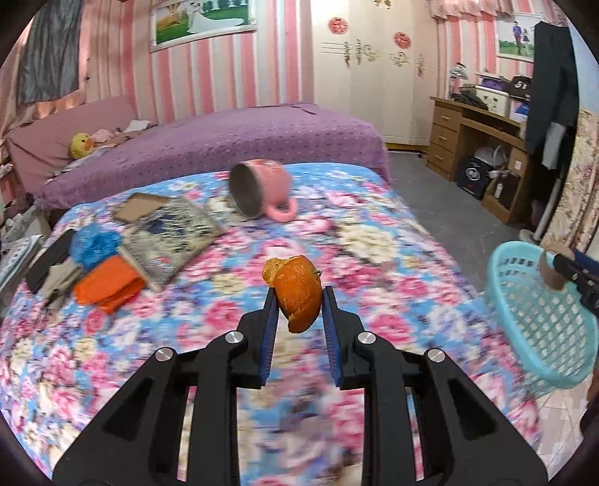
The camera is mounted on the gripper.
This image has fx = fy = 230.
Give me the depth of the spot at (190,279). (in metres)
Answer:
Looks like 0.220m.
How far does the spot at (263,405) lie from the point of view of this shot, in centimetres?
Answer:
Around 12.5cm.
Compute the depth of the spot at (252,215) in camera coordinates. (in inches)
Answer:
Maybe 11.9in.
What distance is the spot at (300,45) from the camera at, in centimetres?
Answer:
Estimated at 205.5cm.
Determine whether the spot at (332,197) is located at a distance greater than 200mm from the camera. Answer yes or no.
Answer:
yes
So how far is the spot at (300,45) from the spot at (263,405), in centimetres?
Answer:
Estimated: 309.9cm.
